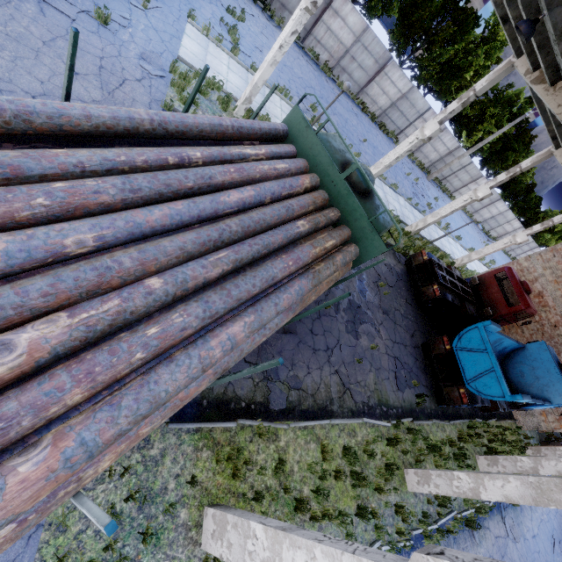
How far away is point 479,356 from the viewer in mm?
10789

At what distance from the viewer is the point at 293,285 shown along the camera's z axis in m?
3.88

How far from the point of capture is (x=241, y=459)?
19.0ft

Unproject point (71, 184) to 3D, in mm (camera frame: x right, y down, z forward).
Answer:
(-1866, -857, 2504)

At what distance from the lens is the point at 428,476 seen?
28.2ft

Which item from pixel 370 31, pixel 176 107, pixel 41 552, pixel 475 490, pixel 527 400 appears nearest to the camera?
pixel 41 552

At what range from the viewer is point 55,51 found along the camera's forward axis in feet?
23.5

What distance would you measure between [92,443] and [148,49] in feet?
39.7

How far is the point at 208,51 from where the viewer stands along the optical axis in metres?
11.9

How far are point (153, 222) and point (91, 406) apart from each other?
1.74 m

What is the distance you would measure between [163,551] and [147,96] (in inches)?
436

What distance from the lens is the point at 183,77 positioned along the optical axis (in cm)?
984

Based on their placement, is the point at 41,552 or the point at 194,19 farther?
the point at 194,19

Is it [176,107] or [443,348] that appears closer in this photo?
[176,107]

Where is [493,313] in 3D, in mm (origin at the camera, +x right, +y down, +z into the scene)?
(12741, 1918, 16812)

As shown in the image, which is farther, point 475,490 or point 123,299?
point 475,490

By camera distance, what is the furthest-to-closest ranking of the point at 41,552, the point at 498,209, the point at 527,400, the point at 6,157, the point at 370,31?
1. the point at 498,209
2. the point at 370,31
3. the point at 527,400
4. the point at 41,552
5. the point at 6,157

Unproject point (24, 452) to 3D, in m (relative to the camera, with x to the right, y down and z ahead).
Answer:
(-1.63, 1.09, 1.79)

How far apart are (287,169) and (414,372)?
35.9 ft

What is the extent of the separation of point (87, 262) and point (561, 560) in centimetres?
2361

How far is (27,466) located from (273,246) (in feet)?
10.2

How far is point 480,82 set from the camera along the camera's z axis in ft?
35.7

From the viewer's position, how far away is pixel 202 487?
5.38 metres
